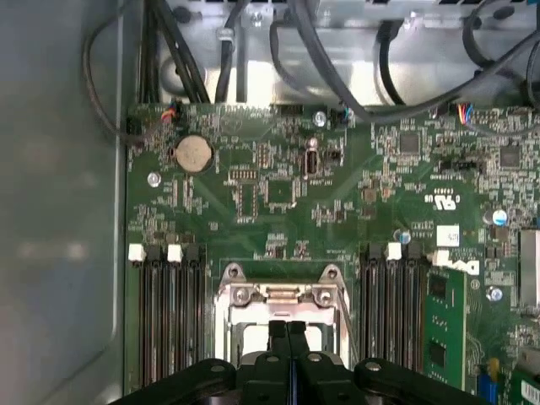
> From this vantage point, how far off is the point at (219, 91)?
That's 20.4 centimetres.
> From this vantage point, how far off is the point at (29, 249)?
That's 11.7 centimetres.
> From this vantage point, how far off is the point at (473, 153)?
That's 19.0 centimetres.
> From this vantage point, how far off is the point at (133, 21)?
That's 19.5 centimetres.
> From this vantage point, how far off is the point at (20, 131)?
That's 11.2 centimetres.
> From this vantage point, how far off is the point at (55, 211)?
That's 13.2 centimetres.
